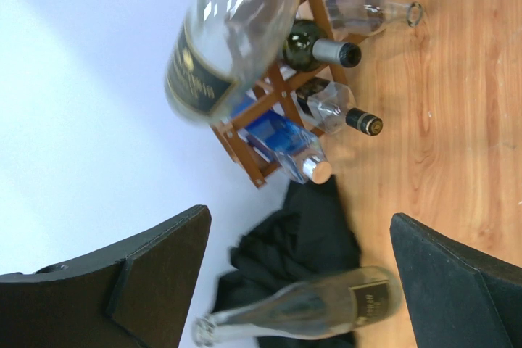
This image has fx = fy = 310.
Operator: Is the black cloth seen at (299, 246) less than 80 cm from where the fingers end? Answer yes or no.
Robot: yes
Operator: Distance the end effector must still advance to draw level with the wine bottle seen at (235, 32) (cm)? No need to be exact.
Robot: ~17 cm
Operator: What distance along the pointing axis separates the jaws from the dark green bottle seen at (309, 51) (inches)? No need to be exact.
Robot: ~13 in
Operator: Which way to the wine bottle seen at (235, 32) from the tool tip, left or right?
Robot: left
